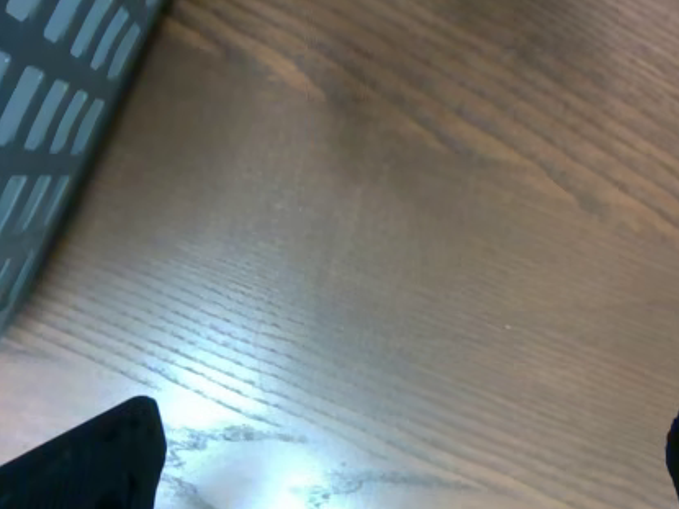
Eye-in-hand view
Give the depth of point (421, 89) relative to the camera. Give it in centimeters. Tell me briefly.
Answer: From the viewpoint of this photo, point (421, 89) is 29.5cm away.
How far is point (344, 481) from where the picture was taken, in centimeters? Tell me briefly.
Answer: The camera is separated from point (344, 481) by 31.2cm.
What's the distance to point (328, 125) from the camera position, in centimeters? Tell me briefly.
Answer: Point (328, 125) lies at roughly 29.4cm from the camera.
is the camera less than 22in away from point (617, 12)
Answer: yes
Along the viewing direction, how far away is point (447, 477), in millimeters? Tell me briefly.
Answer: The depth of point (447, 477) is 315mm.
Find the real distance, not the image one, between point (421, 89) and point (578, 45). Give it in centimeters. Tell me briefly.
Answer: Going straight from point (421, 89) to point (578, 45) covers 10.1cm.
